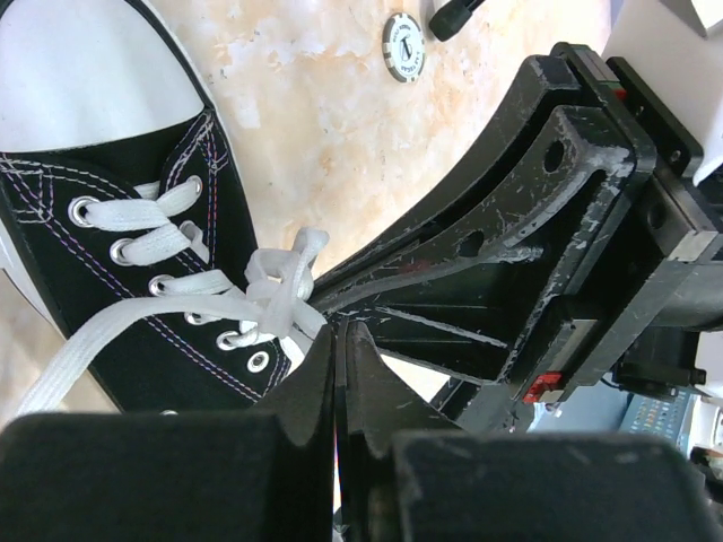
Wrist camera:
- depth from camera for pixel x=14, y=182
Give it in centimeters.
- Somewhere near 13.1cm.
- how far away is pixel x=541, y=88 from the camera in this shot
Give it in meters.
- Pixel x=541, y=88 sits about 0.131m away.
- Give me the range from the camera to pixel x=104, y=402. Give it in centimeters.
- Approximately 19.1cm.
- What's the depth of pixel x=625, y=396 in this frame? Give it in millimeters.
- That's 860mm.
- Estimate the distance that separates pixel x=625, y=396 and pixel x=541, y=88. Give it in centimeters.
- They're about 87.9cm apart.
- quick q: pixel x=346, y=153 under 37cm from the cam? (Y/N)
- Y
